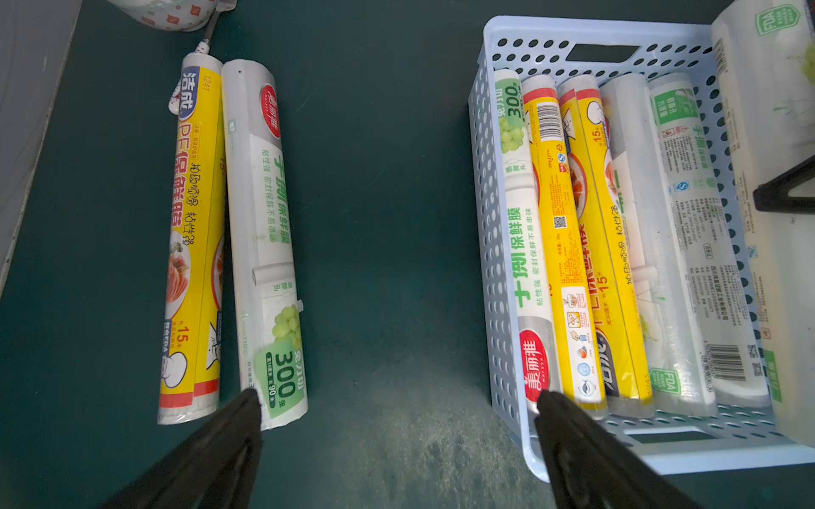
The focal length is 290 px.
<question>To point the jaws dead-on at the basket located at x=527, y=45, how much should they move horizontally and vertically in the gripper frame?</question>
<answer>Right 0.116 m and up 0.125 m</answer>
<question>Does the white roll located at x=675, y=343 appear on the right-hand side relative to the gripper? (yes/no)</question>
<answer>Yes</answer>
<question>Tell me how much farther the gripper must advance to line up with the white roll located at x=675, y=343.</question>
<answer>0.116 m</answer>
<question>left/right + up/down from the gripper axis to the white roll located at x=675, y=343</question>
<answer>Right 0.228 m and down 0.089 m</answer>
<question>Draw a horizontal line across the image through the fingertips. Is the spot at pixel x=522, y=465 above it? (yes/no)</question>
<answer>No</answer>
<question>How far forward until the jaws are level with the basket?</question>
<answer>0.254 m</answer>
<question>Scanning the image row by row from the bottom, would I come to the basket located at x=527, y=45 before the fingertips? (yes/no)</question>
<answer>No</answer>
